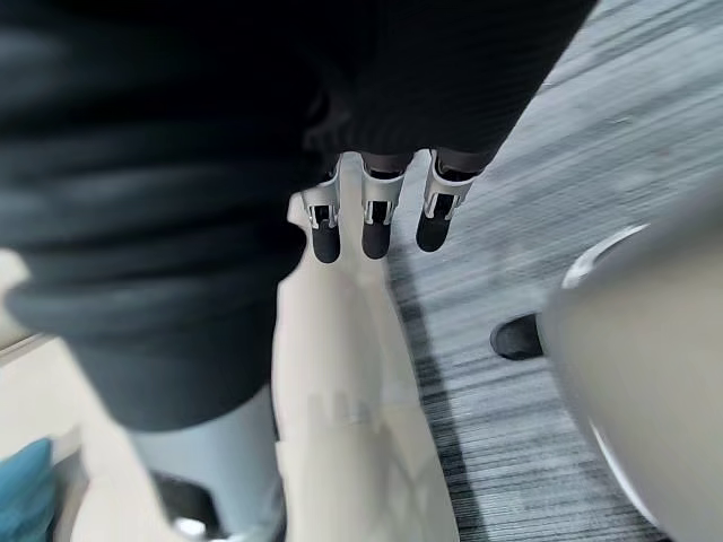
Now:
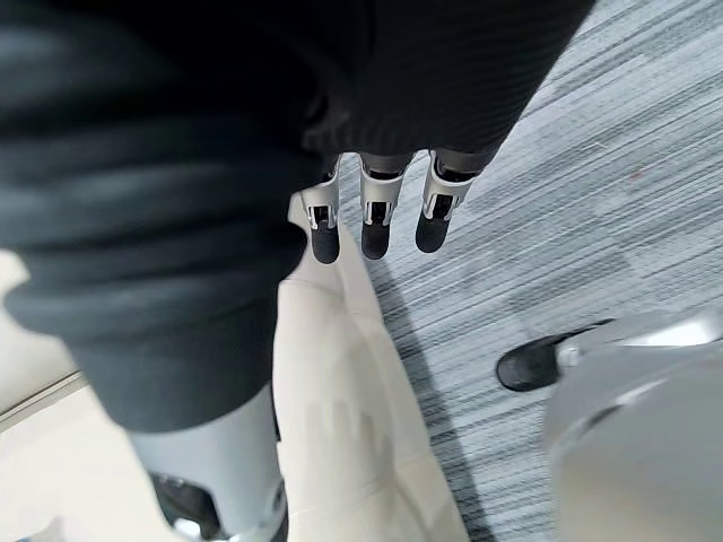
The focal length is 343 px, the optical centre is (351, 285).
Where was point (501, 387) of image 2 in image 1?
[494, 355]
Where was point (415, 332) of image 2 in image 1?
[419, 298]
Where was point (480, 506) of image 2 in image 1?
[463, 463]
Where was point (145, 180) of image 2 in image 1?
on the gripper
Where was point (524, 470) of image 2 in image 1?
[509, 434]
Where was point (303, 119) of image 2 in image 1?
on the gripper
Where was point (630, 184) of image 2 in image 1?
[658, 162]
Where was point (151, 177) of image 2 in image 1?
on the gripper
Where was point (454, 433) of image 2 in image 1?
[446, 394]
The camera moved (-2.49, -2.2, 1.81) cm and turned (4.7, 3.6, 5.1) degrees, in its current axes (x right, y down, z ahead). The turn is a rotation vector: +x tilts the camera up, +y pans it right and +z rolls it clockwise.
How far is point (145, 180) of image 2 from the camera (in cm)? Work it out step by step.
Same point in image 1: it moves with the camera, so can't triangulate
Depth ≈ 4.6 cm
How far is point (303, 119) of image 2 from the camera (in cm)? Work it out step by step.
Same point in image 1: it moves with the camera, so can't triangulate
Depth ≈ 5.7 cm
